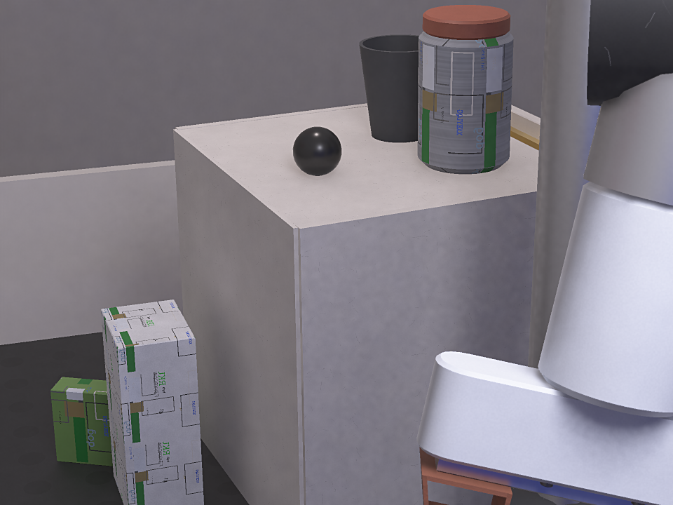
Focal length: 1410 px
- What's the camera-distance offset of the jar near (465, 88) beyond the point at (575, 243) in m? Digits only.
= 0.614
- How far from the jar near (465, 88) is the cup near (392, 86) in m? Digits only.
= 0.109
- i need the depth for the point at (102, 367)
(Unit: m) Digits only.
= 1.506
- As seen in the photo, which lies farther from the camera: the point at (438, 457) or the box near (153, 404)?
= box near (153, 404)
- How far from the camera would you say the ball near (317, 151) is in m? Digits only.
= 1.121
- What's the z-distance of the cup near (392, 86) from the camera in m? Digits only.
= 1.207
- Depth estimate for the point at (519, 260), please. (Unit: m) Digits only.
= 1.116
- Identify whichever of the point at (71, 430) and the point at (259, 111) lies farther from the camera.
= point at (259, 111)
